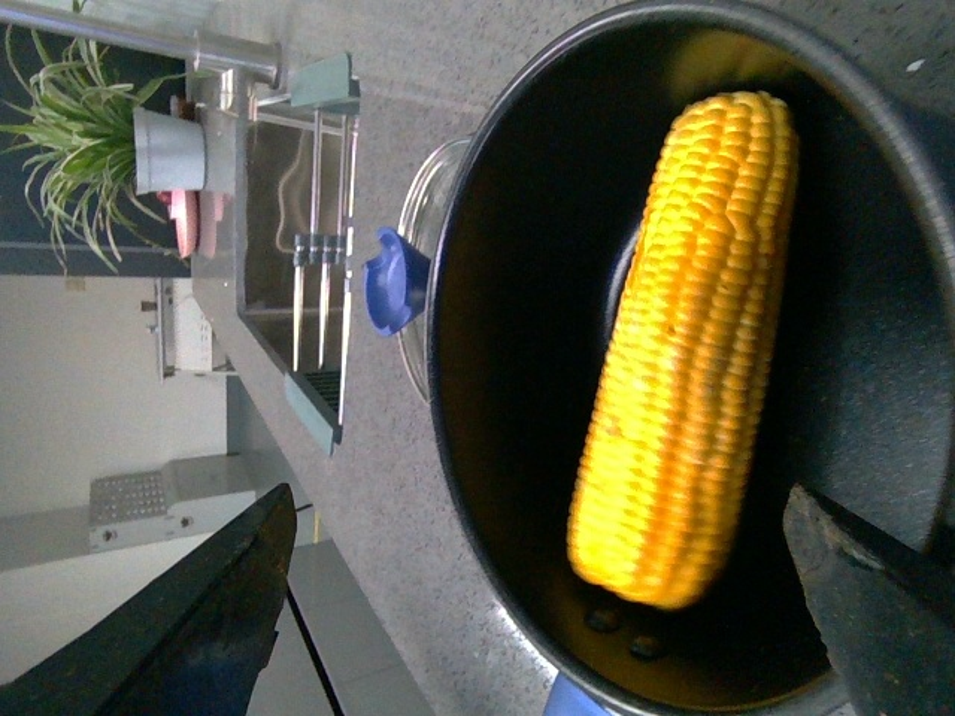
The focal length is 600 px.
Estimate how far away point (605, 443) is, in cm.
19.2
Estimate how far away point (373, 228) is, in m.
0.513
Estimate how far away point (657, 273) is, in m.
0.179
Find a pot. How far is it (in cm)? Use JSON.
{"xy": [552, 182], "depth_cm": 21.8}
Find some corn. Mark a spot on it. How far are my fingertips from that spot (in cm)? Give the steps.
Where the fingertips would meet: at (524, 498), depth ≈ 10.0 cm
Corn: at (667, 451), depth ≈ 17.7 cm
Ahead = object depth - fingertip depth = 17.7 - 10.0 = 7.7 cm
Right of the fingertips ≈ 4.9 cm
Down from the fingertips ≈ 0.3 cm
Distance = √(ahead² + right² + down²) = √(7.7² + 4.9² + 0.3²) = 9.1 cm
